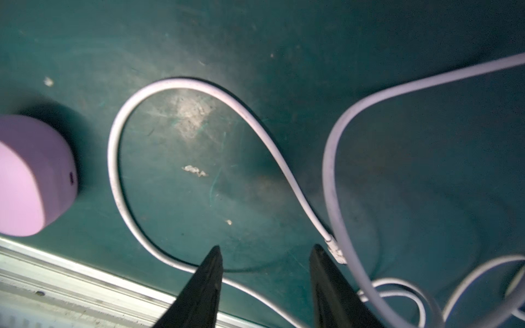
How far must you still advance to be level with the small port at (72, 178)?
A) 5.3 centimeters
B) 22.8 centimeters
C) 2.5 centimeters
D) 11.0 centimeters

C) 2.5 centimeters

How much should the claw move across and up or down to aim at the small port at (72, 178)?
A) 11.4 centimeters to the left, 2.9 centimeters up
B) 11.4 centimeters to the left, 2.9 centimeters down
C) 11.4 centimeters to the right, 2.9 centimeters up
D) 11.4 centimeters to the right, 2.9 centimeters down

A) 11.4 centimeters to the left, 2.9 centimeters up

